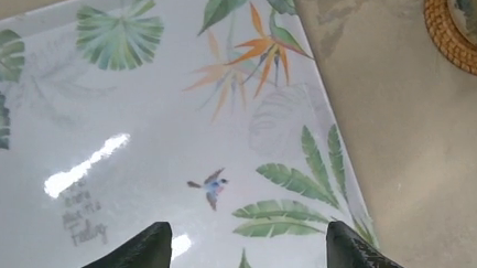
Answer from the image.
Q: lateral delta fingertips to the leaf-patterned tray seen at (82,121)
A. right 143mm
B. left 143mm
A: B. left 143mm
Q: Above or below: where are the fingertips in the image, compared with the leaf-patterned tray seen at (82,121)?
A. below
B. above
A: A. below
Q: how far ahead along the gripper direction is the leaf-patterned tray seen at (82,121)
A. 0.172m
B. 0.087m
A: A. 0.172m
